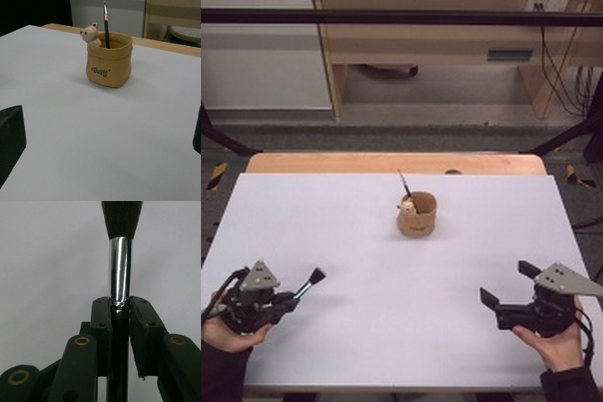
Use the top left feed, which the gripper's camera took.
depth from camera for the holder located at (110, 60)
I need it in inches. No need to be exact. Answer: 12 in
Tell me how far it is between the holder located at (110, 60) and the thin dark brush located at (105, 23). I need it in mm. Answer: 83 mm
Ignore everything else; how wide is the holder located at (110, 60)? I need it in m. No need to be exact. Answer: 0.07 m
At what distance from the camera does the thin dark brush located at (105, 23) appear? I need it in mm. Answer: 331 mm
